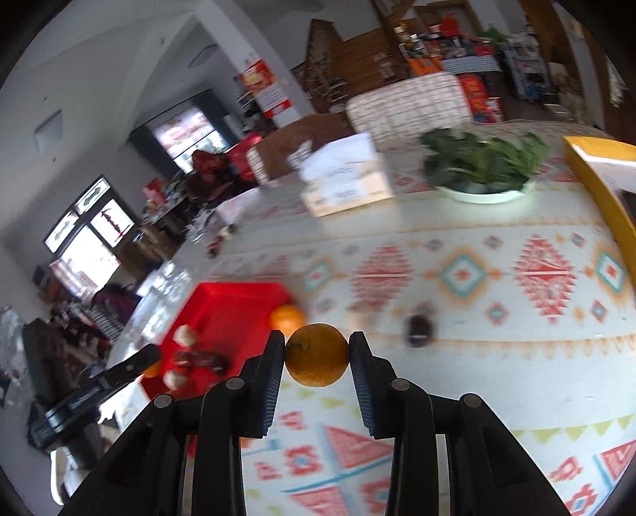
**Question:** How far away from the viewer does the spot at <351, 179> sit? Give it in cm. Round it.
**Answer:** 36 cm

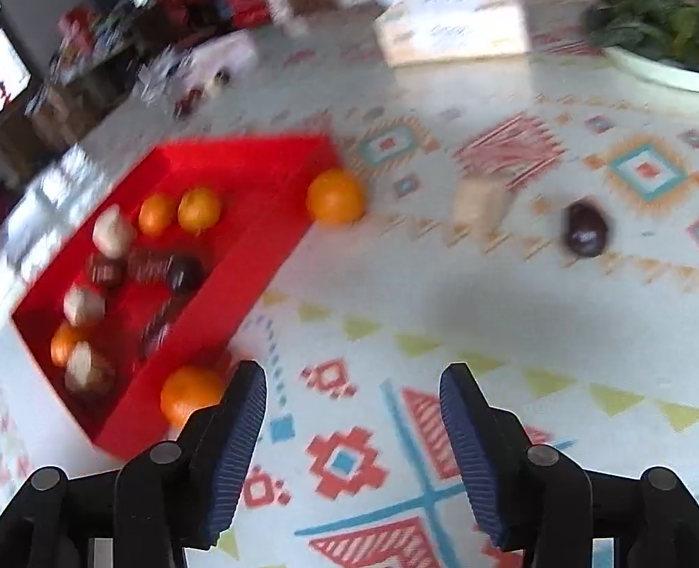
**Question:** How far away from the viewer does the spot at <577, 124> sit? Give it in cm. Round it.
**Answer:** 25 cm

